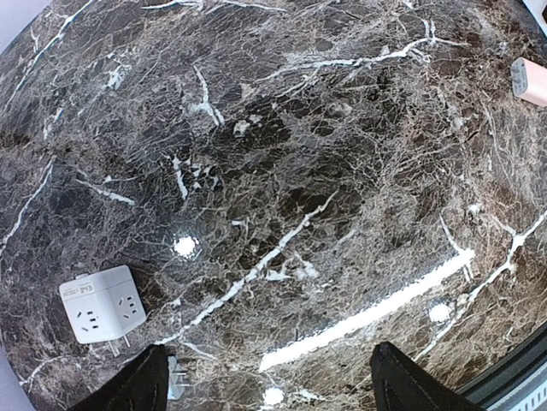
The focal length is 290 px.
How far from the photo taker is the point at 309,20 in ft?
0.80

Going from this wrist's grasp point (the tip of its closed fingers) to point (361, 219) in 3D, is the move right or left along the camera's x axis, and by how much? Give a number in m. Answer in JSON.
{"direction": "right", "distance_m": 0.077}

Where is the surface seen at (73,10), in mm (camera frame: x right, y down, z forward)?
(-270, -273, 284)

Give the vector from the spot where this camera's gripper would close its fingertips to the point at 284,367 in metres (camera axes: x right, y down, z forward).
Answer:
(0.014, 0.093, 0.147)

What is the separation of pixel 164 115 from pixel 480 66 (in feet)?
1.07

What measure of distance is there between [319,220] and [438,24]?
0.794 feet

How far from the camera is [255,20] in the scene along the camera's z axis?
251mm

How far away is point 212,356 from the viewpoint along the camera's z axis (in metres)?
0.25

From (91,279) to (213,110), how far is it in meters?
0.18

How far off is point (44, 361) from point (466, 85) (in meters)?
0.60

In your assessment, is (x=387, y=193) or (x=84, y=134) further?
(x=84, y=134)

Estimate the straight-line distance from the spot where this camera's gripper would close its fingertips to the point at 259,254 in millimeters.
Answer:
153

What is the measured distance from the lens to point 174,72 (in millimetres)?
259

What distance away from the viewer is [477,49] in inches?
8.73

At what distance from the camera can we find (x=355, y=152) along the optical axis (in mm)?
237

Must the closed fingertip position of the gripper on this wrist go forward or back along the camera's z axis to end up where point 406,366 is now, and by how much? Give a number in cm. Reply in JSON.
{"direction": "back", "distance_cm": 2.3}

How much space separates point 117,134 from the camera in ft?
0.87

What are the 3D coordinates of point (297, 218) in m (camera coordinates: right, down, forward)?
(0.026, 0.010, 0.242)

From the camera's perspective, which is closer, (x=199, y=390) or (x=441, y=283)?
(x=441, y=283)

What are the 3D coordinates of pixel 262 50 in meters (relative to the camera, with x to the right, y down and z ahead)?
(-0.004, -0.147, 0.249)

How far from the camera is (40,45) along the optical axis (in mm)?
290

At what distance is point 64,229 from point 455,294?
40.5 cm

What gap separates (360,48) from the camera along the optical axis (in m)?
0.24

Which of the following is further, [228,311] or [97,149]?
[97,149]

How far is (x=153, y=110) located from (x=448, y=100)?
0.928 feet
